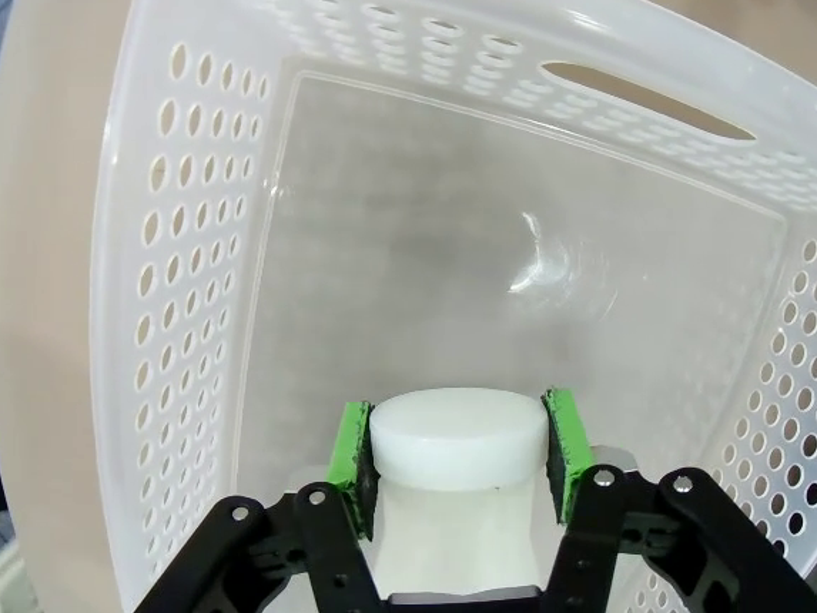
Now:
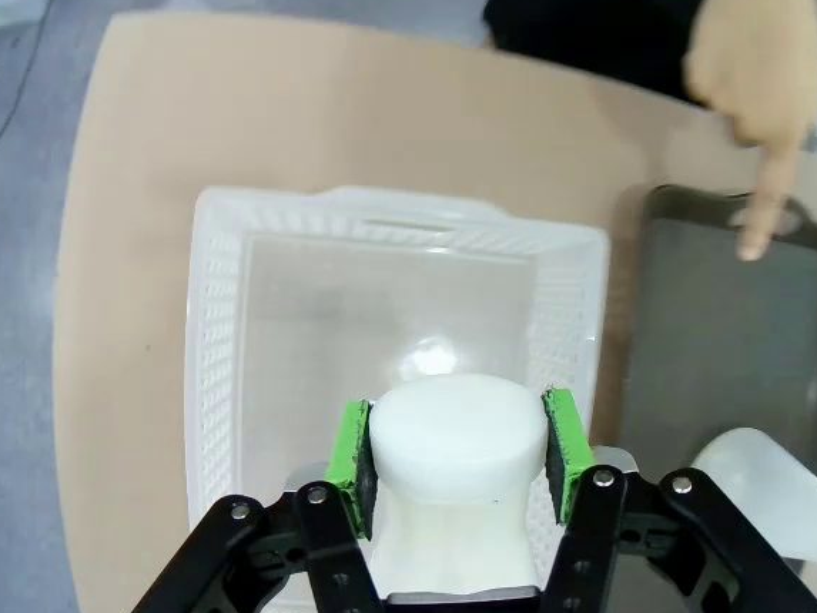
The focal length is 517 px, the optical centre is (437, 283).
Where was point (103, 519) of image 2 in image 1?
[42, 486]
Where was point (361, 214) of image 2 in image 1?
[572, 44]
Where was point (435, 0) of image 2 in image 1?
out of view
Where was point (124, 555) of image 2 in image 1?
[71, 534]
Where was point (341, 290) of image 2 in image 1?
[462, 201]
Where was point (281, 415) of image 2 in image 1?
[312, 405]
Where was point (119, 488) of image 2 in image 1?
[59, 454]
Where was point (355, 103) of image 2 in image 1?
out of view
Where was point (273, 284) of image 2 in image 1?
[329, 168]
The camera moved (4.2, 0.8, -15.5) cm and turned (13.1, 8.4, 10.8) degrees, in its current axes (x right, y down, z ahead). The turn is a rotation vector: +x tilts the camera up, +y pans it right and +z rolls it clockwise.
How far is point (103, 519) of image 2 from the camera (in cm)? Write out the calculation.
Match in image 1: (42, 486)
Lens distortion: too large to triangulate
Depth: about 28.4 cm
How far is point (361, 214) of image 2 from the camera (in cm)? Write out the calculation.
Match in image 1: (572, 44)
Lens distortion: too large to triangulate
Depth: about 25.2 cm
